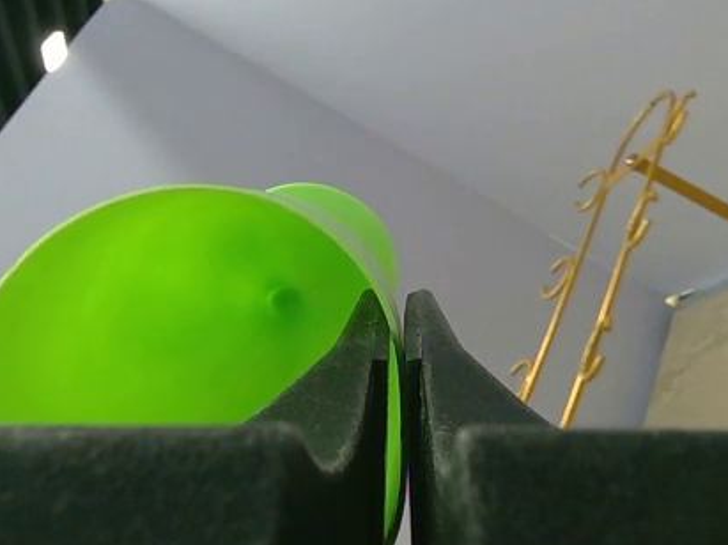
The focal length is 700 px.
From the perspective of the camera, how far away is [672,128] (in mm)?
409

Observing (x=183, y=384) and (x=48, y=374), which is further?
(x=183, y=384)

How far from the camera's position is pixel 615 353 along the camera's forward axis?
3.246 feet

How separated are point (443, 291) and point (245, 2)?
1.516 ft

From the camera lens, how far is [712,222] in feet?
2.737

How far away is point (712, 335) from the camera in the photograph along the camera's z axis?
2.829 ft

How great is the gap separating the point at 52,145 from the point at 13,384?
0.864 m

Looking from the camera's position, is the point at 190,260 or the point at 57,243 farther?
the point at 190,260

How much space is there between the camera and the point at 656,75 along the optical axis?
0.690 meters

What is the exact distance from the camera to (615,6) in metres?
0.643

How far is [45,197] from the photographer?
2.917 ft

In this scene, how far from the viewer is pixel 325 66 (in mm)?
923

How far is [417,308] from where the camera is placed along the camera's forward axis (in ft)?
0.429

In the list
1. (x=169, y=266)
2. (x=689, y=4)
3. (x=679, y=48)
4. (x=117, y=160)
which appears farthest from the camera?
(x=117, y=160)

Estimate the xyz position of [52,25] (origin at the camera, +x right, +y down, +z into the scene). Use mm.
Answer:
(-1400, -1112, 3129)

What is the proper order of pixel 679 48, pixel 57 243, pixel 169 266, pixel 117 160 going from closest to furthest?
pixel 57 243 < pixel 169 266 < pixel 679 48 < pixel 117 160

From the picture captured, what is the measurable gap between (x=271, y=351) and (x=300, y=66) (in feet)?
2.744

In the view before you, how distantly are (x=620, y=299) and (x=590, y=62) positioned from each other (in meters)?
0.425

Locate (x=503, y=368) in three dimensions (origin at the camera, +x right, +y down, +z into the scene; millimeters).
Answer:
(191, 130, 946)

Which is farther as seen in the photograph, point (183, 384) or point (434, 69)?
point (434, 69)

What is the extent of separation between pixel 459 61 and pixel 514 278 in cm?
33.5

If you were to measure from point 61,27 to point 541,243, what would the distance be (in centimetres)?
294.1

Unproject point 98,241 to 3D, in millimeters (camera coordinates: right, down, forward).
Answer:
(-53, -6, 142)
